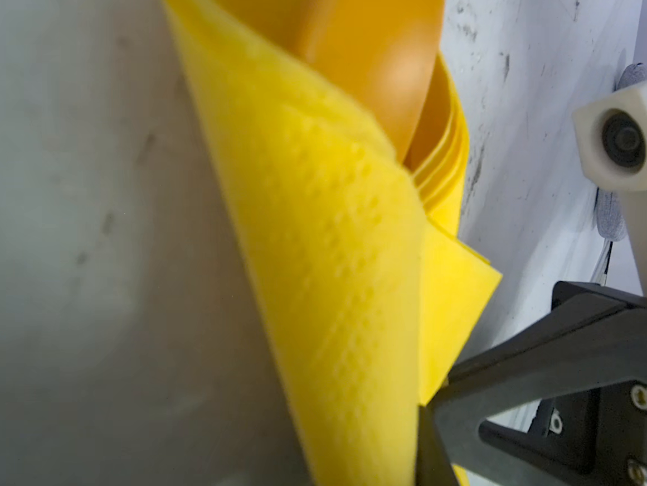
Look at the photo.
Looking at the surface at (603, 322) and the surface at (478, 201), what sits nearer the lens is the surface at (603, 322).
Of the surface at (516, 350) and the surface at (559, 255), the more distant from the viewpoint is the surface at (559, 255).
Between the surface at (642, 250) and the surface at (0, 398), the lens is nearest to the surface at (0, 398).
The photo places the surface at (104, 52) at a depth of 45 mm.
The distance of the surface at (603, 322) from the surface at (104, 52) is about 135 mm.
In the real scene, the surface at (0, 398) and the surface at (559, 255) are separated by 296 mm, point to point.
